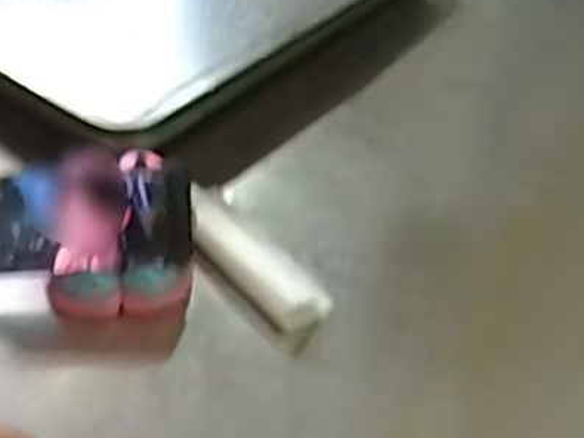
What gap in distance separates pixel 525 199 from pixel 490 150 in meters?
0.063

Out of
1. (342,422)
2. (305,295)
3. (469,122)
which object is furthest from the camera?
(469,122)

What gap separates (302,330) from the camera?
2.096ft

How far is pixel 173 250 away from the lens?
25.14 inches

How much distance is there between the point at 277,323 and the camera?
63.6 centimetres

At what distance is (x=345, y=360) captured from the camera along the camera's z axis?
63.2 centimetres

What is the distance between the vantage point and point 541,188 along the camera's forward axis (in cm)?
81.5

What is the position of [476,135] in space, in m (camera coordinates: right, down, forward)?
(0.175, -0.080, 0.849)

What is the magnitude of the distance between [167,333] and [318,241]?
0.511 ft

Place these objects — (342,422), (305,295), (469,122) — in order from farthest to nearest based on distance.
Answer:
(469,122)
(305,295)
(342,422)

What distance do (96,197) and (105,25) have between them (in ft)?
1.158

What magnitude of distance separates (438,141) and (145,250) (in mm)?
331

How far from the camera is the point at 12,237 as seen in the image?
615 mm

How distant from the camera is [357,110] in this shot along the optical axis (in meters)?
0.851

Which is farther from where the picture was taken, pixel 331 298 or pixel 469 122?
pixel 469 122

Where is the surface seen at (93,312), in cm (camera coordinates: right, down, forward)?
(-14.4, 6.8, 63.4)

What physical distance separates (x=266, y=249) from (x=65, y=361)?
0.175m

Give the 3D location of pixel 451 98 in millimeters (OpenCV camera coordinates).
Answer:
(157, -120, 880)

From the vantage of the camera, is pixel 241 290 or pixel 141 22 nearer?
pixel 241 290

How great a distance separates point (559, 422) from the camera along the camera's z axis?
0.643 meters

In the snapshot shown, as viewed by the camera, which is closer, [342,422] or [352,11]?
[342,422]

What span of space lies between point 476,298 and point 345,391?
0.162 metres

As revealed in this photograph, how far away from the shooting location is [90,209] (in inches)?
24.50
